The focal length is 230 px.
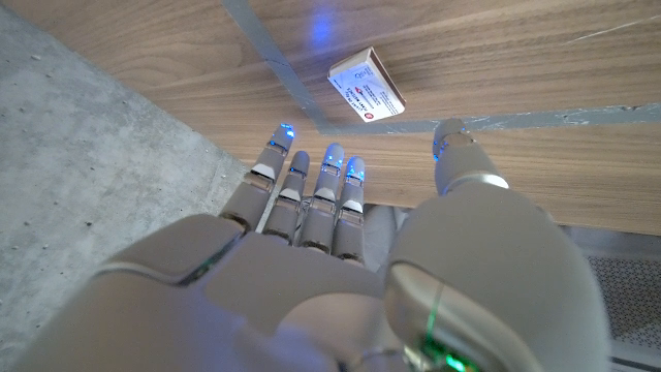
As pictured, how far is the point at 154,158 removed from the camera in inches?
12.32

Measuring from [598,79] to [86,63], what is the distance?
44.7 centimetres

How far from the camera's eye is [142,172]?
0.990 ft

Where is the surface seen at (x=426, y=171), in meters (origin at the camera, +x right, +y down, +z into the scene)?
(0.118, -0.028, 0.297)

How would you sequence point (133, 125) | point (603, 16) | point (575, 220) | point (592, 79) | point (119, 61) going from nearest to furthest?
1. point (603, 16)
2. point (592, 79)
3. point (119, 61)
4. point (133, 125)
5. point (575, 220)

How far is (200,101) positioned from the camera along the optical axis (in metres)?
0.268

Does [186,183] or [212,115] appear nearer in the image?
[212,115]

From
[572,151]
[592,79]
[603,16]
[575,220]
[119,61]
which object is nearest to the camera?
[603,16]

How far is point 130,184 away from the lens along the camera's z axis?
0.292 metres

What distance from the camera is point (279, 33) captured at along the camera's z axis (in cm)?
16.0

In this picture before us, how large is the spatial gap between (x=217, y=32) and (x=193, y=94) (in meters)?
0.111

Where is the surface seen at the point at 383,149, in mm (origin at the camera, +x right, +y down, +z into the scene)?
(58, -49, 271)

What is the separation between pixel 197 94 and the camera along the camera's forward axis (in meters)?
0.255

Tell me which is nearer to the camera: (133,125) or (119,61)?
(119,61)

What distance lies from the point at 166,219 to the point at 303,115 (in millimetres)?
252

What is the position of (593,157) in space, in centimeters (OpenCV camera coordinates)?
(22.4, -2.9, 19.9)

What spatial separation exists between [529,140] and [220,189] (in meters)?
0.423

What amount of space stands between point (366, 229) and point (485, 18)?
0.391 m

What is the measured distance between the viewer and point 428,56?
0.488 ft

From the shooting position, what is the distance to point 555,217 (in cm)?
33.3

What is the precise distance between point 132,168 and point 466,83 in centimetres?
37.7

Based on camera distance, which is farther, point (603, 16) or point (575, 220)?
point (575, 220)

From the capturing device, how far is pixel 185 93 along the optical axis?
259 millimetres
